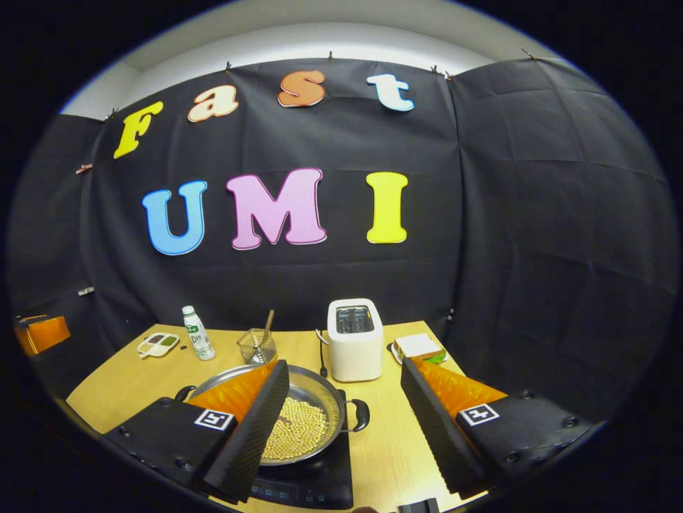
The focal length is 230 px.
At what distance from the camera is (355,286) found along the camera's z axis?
925 mm

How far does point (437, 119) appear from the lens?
2.808ft

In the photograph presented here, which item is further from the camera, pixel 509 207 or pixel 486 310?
pixel 486 310

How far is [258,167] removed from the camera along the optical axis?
777 mm

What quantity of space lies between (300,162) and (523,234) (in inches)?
36.56

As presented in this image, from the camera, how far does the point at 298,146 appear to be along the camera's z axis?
0.788 m

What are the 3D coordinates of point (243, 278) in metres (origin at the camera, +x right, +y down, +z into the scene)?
(-0.392, 0.100, 0.857)

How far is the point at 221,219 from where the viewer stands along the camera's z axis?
0.794 meters

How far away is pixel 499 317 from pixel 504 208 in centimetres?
52.5

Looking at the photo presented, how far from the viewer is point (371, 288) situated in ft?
3.076

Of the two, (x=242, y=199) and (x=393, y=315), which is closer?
(x=242, y=199)

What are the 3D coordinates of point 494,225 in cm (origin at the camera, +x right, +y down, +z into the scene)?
(65.0, -15.5, 81.2)

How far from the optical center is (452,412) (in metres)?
0.065

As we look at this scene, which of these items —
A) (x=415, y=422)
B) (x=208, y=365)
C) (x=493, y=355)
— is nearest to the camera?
(x=415, y=422)

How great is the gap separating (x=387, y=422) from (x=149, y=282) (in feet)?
3.548

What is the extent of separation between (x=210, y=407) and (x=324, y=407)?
36.8 cm

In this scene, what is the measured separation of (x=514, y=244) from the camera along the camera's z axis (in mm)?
729
